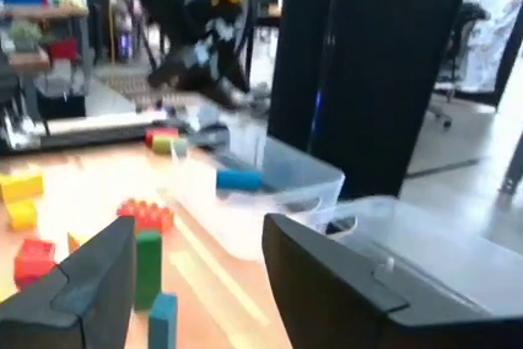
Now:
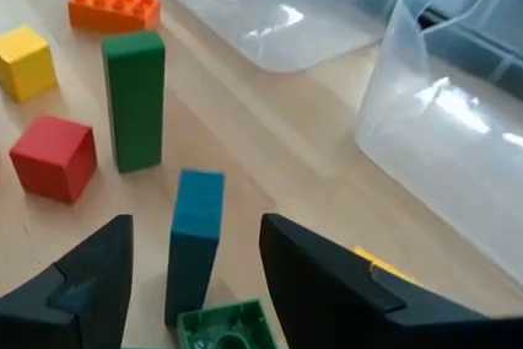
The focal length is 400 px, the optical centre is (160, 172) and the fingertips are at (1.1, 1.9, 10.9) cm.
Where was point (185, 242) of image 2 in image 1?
[156, 322]
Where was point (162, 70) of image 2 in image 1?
[161, 249]
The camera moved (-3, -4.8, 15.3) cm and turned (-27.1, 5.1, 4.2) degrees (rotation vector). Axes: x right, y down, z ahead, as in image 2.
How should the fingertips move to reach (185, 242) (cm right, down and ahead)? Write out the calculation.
In image 1: (156, 322)
Lens distortion: small
With the camera's turn undone = (156, 322) rotated by (27.1, -5.1, -4.2) degrees = (125, 128)
Shift in y = 128 − 242 = -114 px
Pixels from centre = 128 − 172 = -44 px
Depth = (focal length × move down − pixels from centre × move ahead) ÷ shift = (400 × (-4.8) − (-44) × 15.3) ÷ (-114) = (-1920 − (-673.2)) ÷ (-114) = -1246.8 ÷ (-114) = 10.9 cm
Right of the camera = (x − centre x) × depth ÷ focal length = (185 − 160) × 10.9 ÷ 400 = 0.7 cm
Down from the camera = (y − centre y) × depth ÷ focal length = (242 − 172) × 10.9 ÷ 400 = 1.9 cm
From the fingertips = (right, down, depth) − fingertips = (0.7, 1.9, 10.9) − (1.1, 1.9, 10.9) = (-0.4, 0.0, 0.0) cm
If I closed now, would that point be between the fingertips? yes
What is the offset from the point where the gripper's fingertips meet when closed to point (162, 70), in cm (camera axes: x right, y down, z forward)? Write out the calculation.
In image 1: (161, 249)
Lens distortion: small
With the camera's turn undone = (161, 249) rotated by (27.1, -5.1, -4.2) degrees = (123, 57)
Shift in x = 123 − 162 = -39 px
Pixels from centre = 123 − 160 = -37 px
Depth = (focal length × move right − pixels from centre × move ahead) ÷ shift = (400 × (-3) − (-37) × 15.3) ÷ (-39) = (-1200 − (-566.1)) ÷ (-39) = -633.9 ÷ (-39) = 16.3 cm
Right of the camera = (x − centre x) × depth ÷ focal length = (162 − 160) × 16.3 ÷ 400 = 0.1 cm
Down from the camera = (y − centre y) × depth ÷ focal length = (70 − 172) × 16.3 ÷ 400 = -4.2 cm
From the fingertips = (right, down, depth) − fingertips = (0.1, -4.2, 16.3) − (1.1, 1.9, 10.9) = (-1.0, -6.1, 5.4) cm
If I closed now, would that point be between the fingertips? no
